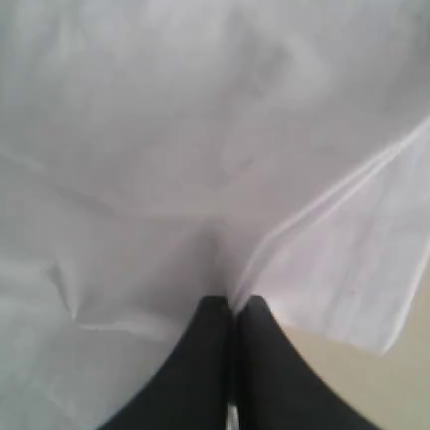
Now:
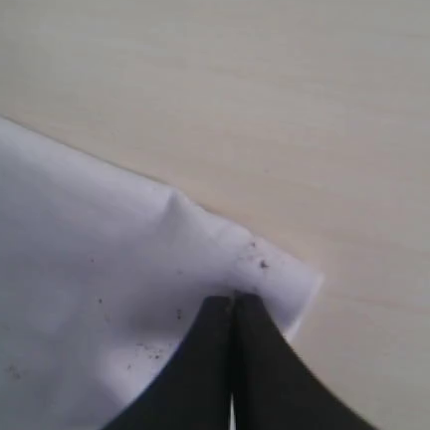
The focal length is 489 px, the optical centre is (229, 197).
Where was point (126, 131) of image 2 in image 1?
[326, 351]
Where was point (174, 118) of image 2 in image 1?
[367, 357]
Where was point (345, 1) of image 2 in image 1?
out of view
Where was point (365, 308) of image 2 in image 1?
out of view
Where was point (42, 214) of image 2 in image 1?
hidden
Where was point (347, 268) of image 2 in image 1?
out of view
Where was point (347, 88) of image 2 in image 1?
out of view
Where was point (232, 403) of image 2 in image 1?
on the gripper
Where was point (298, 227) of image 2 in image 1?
out of view
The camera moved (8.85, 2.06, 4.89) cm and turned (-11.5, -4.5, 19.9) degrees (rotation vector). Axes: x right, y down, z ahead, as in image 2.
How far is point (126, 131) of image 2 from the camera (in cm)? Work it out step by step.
Match in image 1: (326, 351)
Lens distortion: small
Without the rotation = (326, 351) rotated by (11.5, 4.5, -19.9) degrees = (392, 205)
Disparity in x = 392 - 126 = 266 px
Pixels from centre = 392 - 229 = 163 px
Depth = (focal length * move right - pixels from centre * move ahead) / disparity = (489 * 8.85 - 163 * 4.89) / 266 = (4327.65 - 797.07) / 266 = 3530.58 / 266 = 13.3 cm
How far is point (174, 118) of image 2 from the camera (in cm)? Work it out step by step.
Match in image 1: (367, 357)
Lens distortion: small
Without the rotation = (367, 357) rotated by (11.5, 4.5, -19.9) degrees = (433, 197)
Disparity in x = 433 - 174 = 259 px
Pixels from centre = 433 - 229 = 204 px
Depth = (focal length * move right - pixels from centre * move ahead) / disparity = (489 * 8.85 - 204 * 4.89) / 259 = (4327.65 - 997.56) / 259 = 3330.09 / 259 = 12.9 cm
